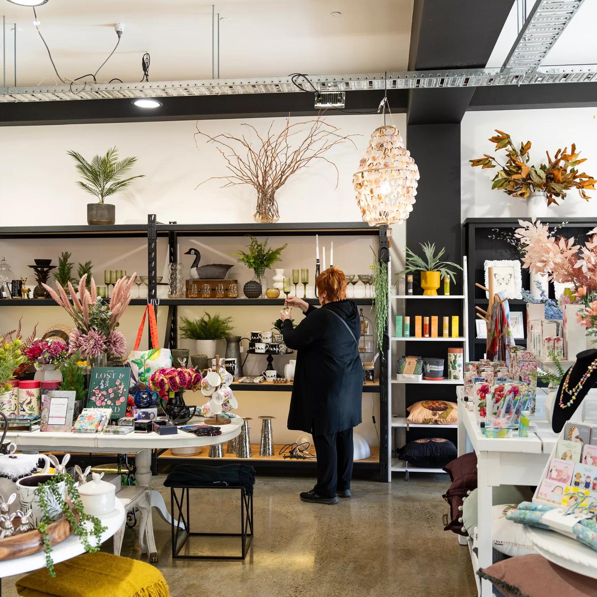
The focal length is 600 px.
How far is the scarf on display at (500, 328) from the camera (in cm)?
303.9
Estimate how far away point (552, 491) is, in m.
1.925
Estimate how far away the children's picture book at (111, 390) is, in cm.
319.1
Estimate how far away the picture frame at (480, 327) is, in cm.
505.5
